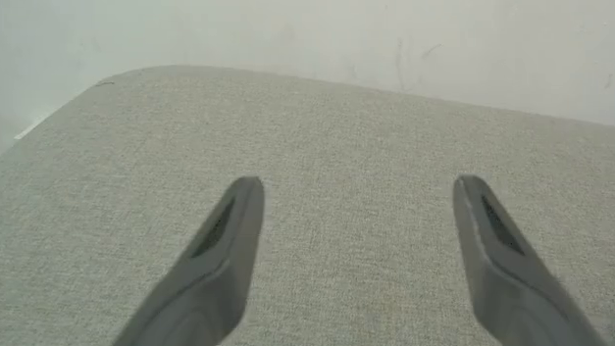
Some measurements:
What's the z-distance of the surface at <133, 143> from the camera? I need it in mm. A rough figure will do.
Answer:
That's 362 mm.
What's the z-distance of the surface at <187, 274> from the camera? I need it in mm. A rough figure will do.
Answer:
That's 81 mm.
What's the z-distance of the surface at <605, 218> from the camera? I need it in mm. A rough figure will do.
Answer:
That's 293 mm.
